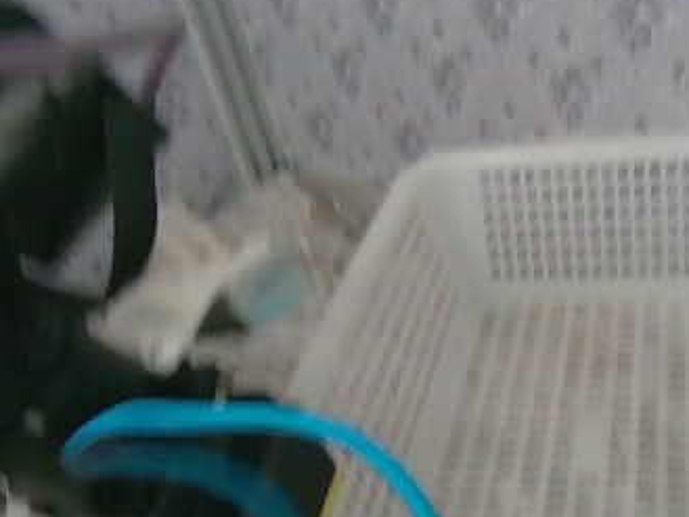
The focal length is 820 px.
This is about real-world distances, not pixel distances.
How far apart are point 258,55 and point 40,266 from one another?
615 millimetres

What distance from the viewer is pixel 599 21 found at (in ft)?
1.853

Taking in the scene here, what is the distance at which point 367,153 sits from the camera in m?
0.807

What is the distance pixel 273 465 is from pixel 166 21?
1.974ft

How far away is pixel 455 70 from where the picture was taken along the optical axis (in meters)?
0.676

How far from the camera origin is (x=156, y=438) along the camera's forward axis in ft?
0.924

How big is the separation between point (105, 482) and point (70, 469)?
0.040ft

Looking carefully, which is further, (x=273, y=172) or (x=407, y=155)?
(x=273, y=172)

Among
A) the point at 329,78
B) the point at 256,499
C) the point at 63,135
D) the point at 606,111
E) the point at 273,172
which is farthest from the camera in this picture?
the point at 273,172

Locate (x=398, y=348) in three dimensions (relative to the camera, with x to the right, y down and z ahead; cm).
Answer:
(3.3, 5.3, 47.7)

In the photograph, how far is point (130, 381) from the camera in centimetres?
28.4

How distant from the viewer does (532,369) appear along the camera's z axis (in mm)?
508

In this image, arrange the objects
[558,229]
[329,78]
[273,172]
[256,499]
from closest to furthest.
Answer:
[256,499] → [558,229] → [329,78] → [273,172]

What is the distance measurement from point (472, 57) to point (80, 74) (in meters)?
0.468

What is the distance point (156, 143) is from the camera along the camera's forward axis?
25.7 centimetres

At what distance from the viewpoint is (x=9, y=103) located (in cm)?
23.6

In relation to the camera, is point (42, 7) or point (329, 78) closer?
point (42, 7)

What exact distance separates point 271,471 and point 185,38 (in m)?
0.612

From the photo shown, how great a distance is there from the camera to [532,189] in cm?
54.5

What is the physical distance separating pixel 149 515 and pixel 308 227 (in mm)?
487

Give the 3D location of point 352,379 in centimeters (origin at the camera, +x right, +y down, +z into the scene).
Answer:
(0.5, 6.3, 42.9)

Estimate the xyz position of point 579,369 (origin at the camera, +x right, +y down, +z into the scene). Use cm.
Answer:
(14.7, 7.0, 49.6)

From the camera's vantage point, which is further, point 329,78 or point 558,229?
point 329,78
